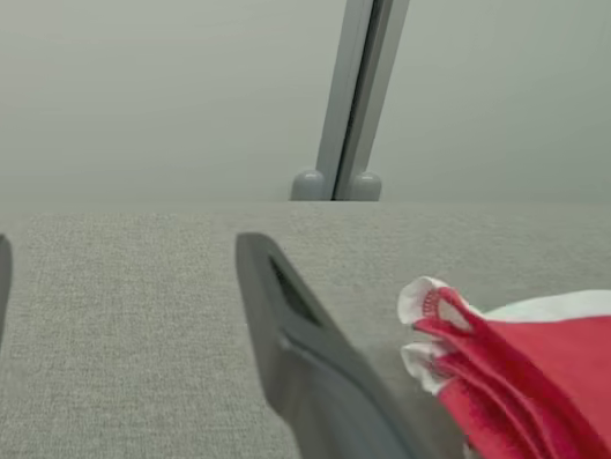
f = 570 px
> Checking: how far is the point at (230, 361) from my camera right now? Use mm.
257 millimeters
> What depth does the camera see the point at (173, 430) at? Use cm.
21.8 centimeters
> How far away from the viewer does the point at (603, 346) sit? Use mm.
235 millimeters
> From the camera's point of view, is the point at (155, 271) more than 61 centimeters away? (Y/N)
N
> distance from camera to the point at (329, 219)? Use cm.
40.6 centimeters
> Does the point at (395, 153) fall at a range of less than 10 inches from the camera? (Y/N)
N
